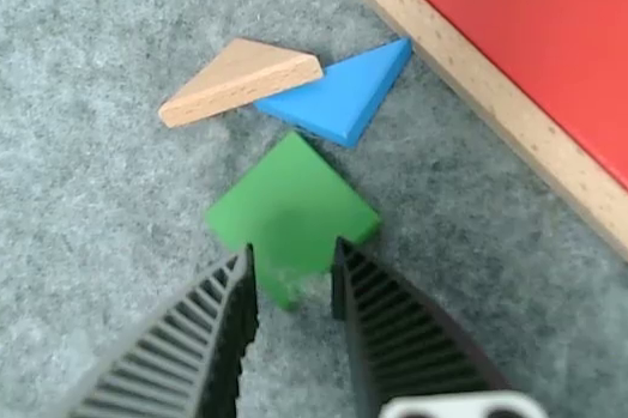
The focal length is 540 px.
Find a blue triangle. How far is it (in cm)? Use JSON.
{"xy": [340, 96], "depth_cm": 13.6}
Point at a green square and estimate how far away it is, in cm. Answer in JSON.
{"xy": [293, 213], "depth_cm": 13.5}
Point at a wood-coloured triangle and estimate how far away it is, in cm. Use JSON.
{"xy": [241, 79], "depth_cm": 13.6}
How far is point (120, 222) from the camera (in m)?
0.154
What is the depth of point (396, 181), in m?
0.137
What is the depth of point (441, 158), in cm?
13.5
